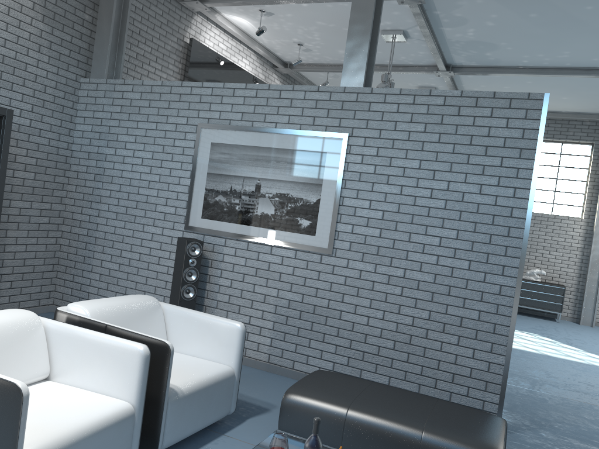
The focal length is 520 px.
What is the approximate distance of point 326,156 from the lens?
4.35 metres

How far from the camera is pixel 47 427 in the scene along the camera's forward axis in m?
2.17

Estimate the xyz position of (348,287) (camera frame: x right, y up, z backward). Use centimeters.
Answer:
(41, -52, -425)

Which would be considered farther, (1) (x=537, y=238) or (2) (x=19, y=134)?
(1) (x=537, y=238)

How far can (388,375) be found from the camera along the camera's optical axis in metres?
4.11

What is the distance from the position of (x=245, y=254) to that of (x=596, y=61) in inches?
227

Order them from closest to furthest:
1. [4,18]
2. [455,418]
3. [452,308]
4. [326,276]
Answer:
[455,418]
[452,308]
[326,276]
[4,18]

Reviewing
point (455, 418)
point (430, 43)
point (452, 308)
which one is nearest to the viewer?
point (455, 418)

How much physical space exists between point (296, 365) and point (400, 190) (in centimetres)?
171

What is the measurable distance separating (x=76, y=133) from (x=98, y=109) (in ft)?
1.24

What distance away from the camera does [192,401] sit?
2.91 meters

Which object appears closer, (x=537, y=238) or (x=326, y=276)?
(x=326, y=276)

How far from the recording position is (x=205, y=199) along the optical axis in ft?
15.8

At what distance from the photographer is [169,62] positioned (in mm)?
6727

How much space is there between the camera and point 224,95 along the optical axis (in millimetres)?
4772

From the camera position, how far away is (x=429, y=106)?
4.04 metres

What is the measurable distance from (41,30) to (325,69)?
16.5 ft

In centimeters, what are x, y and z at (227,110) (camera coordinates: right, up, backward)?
(-66, 104, -475)

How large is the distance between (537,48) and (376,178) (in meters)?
4.23

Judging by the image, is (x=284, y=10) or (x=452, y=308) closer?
(x=452, y=308)

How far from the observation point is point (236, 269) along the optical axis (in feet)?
15.3

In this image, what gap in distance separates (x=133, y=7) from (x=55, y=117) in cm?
171

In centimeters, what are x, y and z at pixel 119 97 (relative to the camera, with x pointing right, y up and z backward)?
(-182, 129, -526)
